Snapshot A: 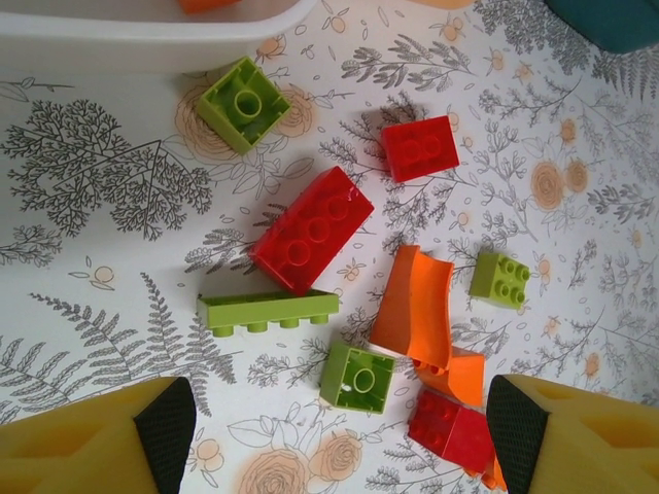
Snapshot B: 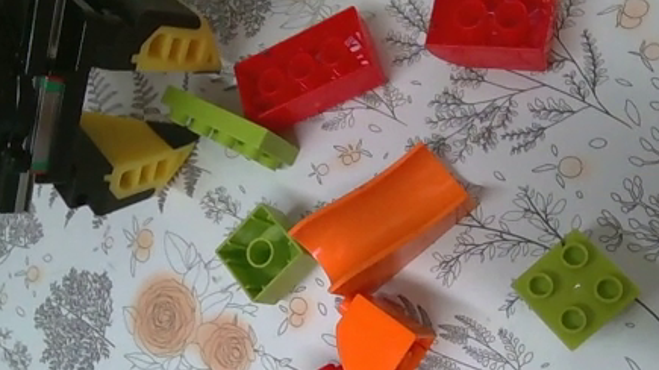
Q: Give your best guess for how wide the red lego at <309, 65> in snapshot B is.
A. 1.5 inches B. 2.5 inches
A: A. 1.5 inches
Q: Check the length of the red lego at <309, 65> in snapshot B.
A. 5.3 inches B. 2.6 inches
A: B. 2.6 inches
